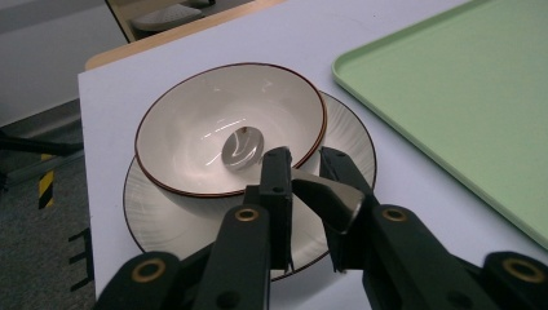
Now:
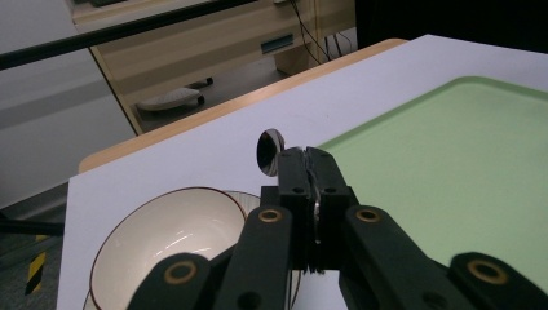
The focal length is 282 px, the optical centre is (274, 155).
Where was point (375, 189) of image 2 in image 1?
[438, 89]
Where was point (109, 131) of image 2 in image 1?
[106, 48]
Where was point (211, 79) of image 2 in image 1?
[213, 0]
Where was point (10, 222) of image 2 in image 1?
[12, 139]
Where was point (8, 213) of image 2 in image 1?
[8, 131]
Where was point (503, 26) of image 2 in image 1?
out of view
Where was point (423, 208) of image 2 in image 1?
[496, 109]
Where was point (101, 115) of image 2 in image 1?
[96, 29]
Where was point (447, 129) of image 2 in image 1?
[521, 31]
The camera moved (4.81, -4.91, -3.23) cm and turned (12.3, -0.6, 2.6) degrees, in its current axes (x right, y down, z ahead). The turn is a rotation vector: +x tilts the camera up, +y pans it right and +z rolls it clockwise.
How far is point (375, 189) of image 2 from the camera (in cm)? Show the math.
Match in image 1: (438, 89)
Lens distortion: small
Without the rotation = (438, 89) rotated by (-12.3, 0.6, -2.6) degrees = (435, 143)
Parallax in x = 435 - 375 = 60 px
Pixels from centre = 435 - 274 = 161 px
Depth = (focal length * move right - pixels from centre * move ahead) / parallax = (282 * 4.81 - 161 * (-3.23)) / 60 = (1356.42 - (-520.03)) / 60 = 1876.45 / 60 = 31.3 cm
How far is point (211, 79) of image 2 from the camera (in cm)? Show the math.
Match in image 1: (213, 0)
Lens distortion: small
Without the rotation = (213, 0) rotated by (-12.3, 0.6, -2.6) degrees = (216, 74)
Parallax in x = 216 - 211 = 5 px, too small to triangulate
Estimated depth ~ 218.4 cm
